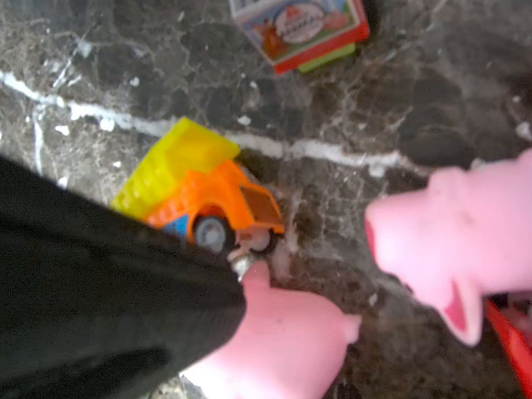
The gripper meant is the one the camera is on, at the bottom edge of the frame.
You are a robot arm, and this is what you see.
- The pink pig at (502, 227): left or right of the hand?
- Right
